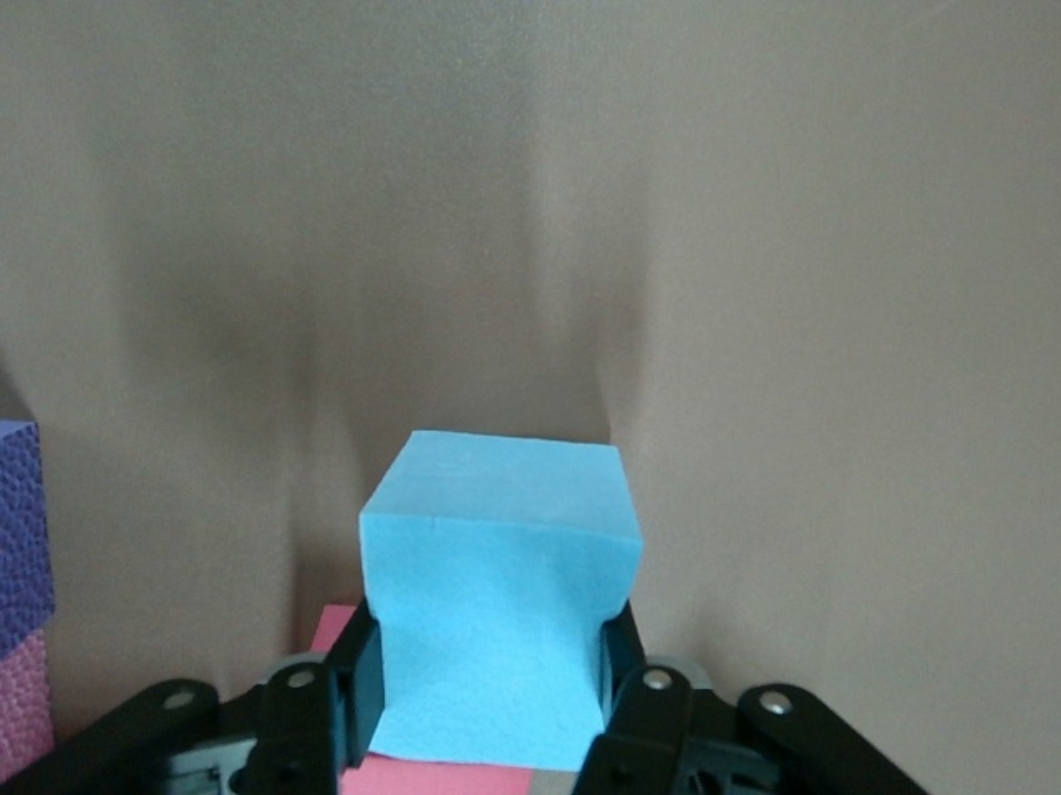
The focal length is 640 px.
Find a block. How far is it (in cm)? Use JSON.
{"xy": [503, 542], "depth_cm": 13.0}
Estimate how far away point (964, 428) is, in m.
0.205
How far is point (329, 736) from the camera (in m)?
0.093
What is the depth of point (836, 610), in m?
0.218
